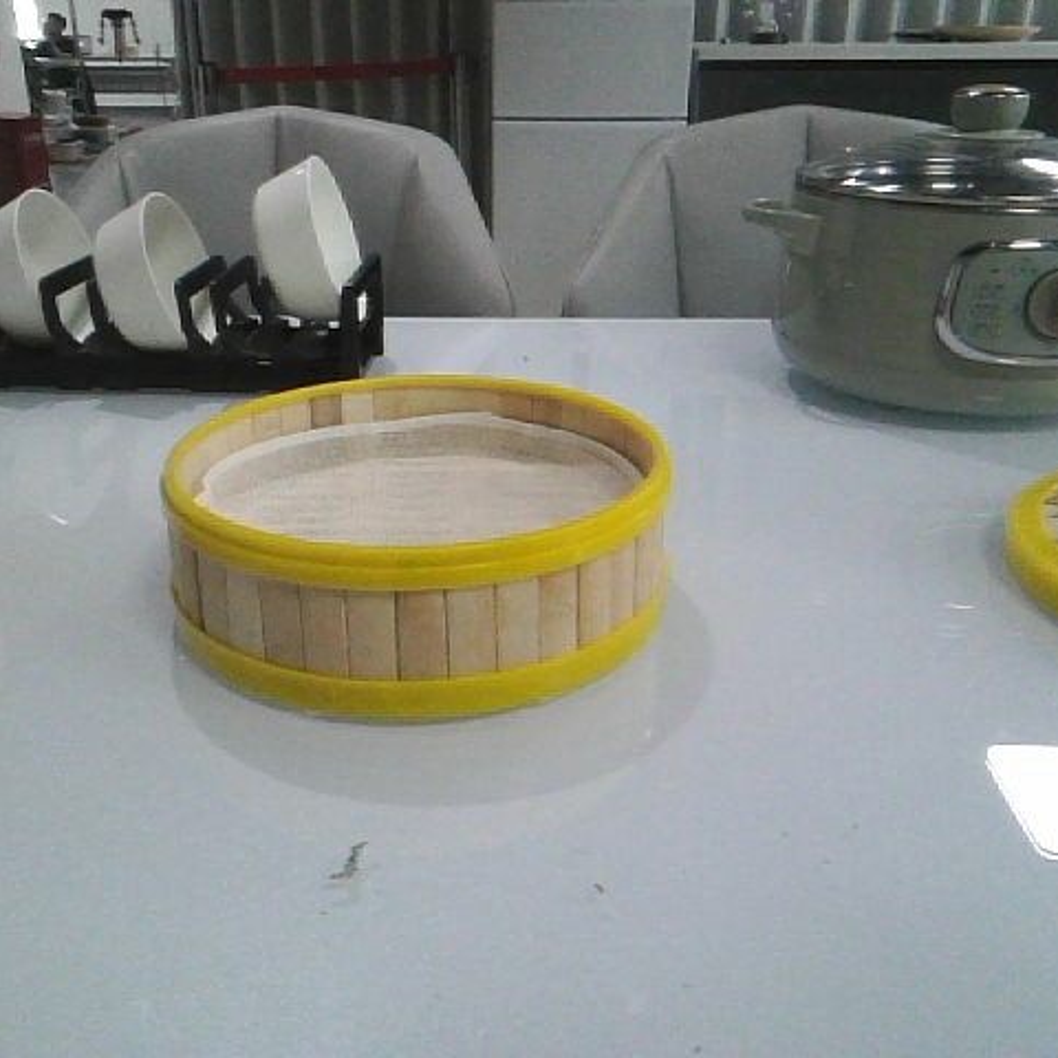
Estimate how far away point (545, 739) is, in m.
0.40
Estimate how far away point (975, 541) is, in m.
0.55
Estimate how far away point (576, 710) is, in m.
0.41
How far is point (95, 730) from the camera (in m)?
0.40
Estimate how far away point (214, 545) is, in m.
0.41
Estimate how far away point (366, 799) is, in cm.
36.7
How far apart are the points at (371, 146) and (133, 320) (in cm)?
43.4
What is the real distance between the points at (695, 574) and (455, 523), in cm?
11.8
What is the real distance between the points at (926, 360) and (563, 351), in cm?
30.1
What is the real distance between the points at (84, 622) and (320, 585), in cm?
15.2
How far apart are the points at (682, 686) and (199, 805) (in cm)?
18.7
